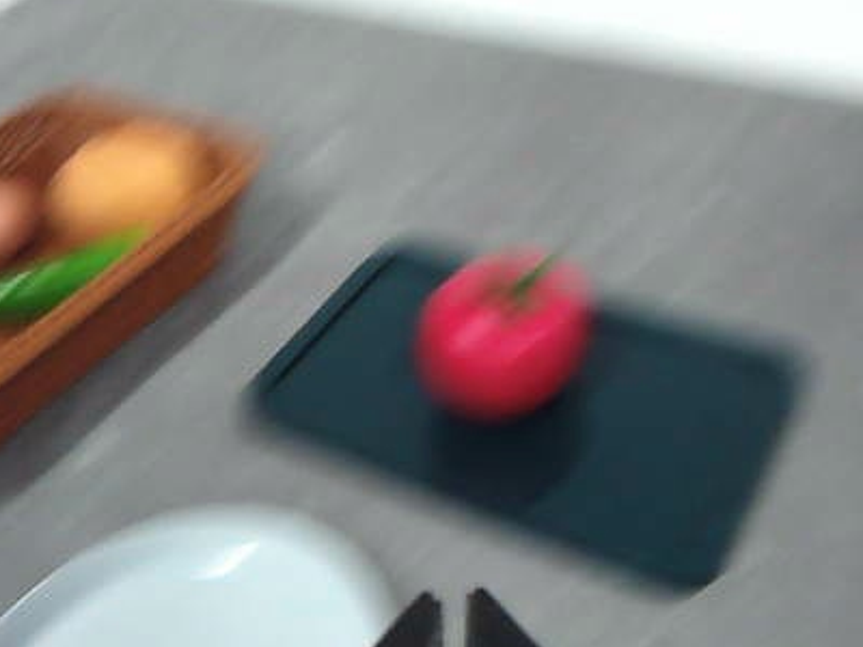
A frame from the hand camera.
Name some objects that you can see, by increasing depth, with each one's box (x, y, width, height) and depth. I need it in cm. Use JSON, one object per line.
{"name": "red tomato", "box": [416, 250, 175, 171], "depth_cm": 46.0}
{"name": "black tray", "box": [252, 246, 546, 341], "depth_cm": 47.4}
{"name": "brown egg", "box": [45, 121, 166, 123], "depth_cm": 58.1}

